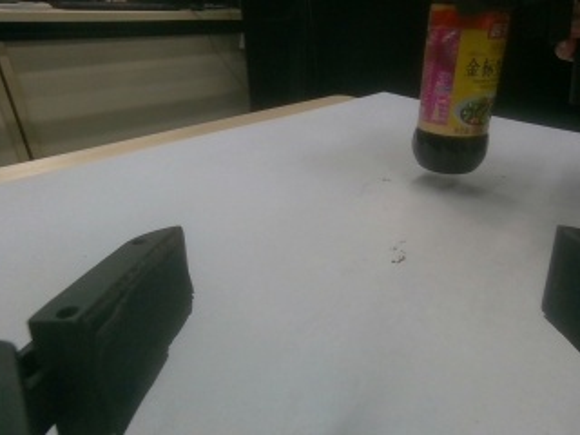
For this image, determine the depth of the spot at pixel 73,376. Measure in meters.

0.062 meters

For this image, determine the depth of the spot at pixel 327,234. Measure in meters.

0.290 meters

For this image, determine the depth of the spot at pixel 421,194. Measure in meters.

0.345 meters

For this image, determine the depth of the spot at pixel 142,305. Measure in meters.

0.075 meters

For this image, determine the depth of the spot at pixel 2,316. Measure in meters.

0.222 meters

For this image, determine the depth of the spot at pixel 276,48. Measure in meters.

1.489 meters

